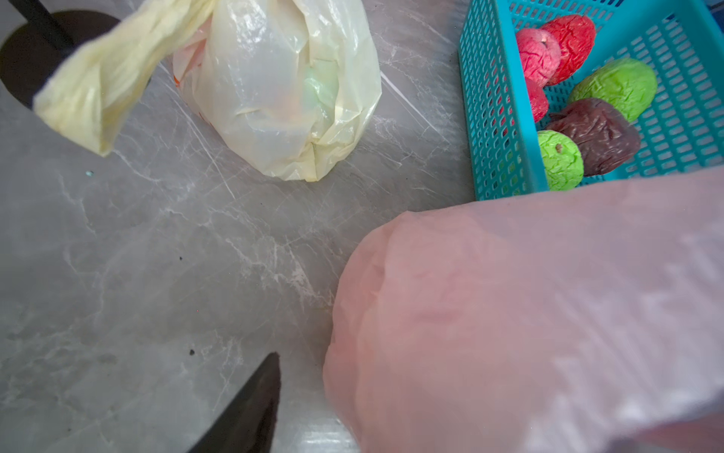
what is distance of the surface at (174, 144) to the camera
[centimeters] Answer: 23.6 centimeters
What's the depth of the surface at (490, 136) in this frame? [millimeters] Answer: 238 millimeters
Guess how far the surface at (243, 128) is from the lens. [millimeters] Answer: 176 millimeters
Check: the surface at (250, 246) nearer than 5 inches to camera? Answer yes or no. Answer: No
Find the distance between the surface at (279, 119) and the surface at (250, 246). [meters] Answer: 0.102 meters
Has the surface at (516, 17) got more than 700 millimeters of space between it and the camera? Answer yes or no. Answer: No
